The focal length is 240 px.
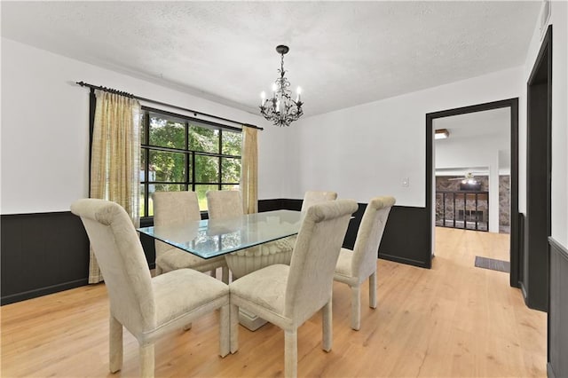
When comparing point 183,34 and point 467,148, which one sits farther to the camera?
point 467,148

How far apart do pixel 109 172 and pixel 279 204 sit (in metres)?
2.87

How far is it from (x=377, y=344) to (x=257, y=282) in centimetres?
96

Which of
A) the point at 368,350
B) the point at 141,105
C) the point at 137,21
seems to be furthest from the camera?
the point at 141,105

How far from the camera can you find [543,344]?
1668 millimetres

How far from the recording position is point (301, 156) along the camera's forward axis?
4801 millimetres

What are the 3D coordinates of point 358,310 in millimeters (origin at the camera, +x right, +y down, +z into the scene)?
(560, 916, 1837)

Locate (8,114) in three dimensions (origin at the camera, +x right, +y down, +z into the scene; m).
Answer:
(-2.51, -0.68, 2.21)

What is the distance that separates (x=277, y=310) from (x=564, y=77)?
190cm

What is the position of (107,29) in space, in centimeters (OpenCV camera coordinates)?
(-148, -134, 205)

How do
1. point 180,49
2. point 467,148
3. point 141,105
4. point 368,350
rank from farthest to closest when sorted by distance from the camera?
point 467,148
point 141,105
point 180,49
point 368,350

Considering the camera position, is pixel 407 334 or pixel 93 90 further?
pixel 93 90

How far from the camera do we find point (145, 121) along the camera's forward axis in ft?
10.4

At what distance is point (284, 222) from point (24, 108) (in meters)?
2.68

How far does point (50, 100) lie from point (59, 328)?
2114 mm

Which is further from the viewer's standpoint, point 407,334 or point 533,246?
point 533,246

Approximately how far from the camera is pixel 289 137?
4.96 meters

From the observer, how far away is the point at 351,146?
4.07 meters

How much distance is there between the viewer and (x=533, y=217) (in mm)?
2221

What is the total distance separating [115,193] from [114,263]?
1952 mm

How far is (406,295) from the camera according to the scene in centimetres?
244

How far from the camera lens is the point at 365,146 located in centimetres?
390

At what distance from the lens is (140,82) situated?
2996 mm
